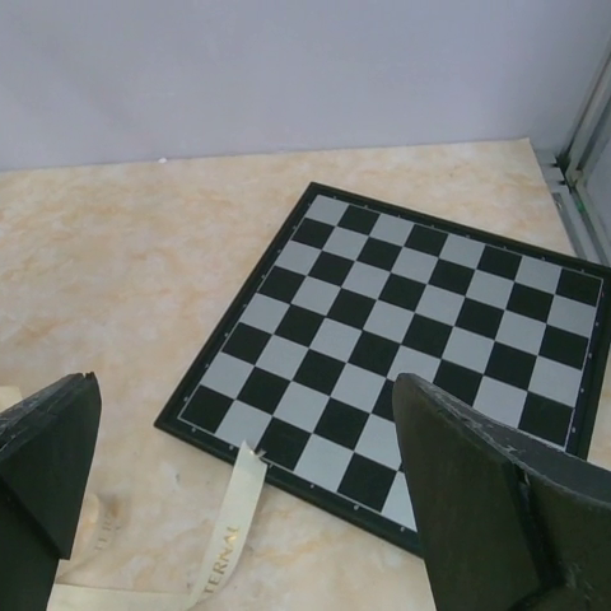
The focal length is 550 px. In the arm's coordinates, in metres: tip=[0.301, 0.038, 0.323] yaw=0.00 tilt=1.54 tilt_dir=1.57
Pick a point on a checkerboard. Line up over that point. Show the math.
Checkerboard: pixel (388, 293)
Where the gripper would land: (294, 606)
Error right in the picture ≈ 0.102 m
Error up in the picture ≈ 0.253 m
Picture right, in the arm's axes = (cos(yaw), sin(yaw)) = (cos(0.00), sin(0.00)) = (1.000, 0.000)
Picture up, in the arm's axes = (-sin(yaw), cos(yaw)) = (0.000, 1.000)
Move = error right * picture right + error up * picture up = 0.102 * (1.000, 0.000) + 0.253 * (0.000, 1.000) = (0.102, 0.253) m
Goal = tip + move = (0.301, 0.038) + (0.102, 0.253) = (0.403, 0.291) m
Distance to move = sqrt(0.102^2 + 0.253^2) = 0.273 m
Lined up already (within 0.02 m)? 0.273 >= 0.02, so no
